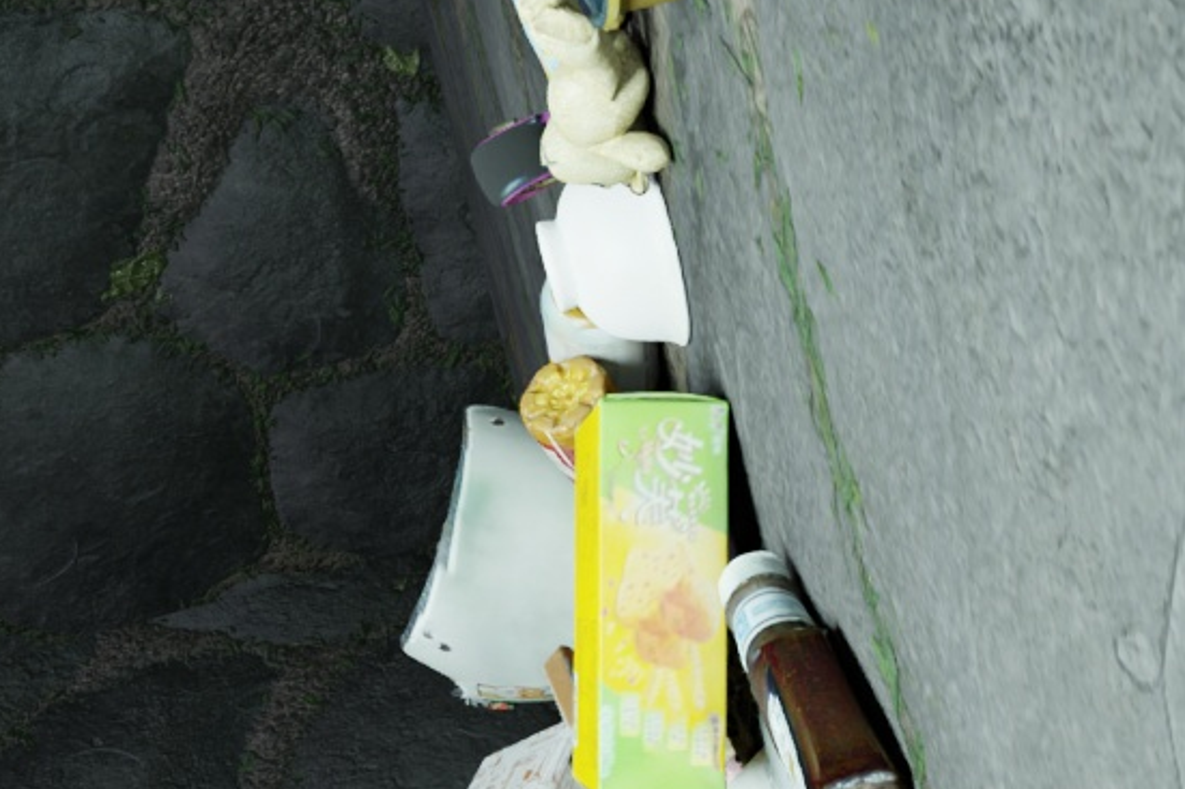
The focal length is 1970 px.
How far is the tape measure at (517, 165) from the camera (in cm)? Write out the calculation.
Edge pixels: (469, 157), (544, 129)
Physical size ≈ 4.6 cm
Size in pixels = √((544 − 469)² + (157 − 129)²) = 80 px
Depth = focal length × physical size ÷ size in pixels = 1970 × 4.6 ÷ 80 = 113.3 cm
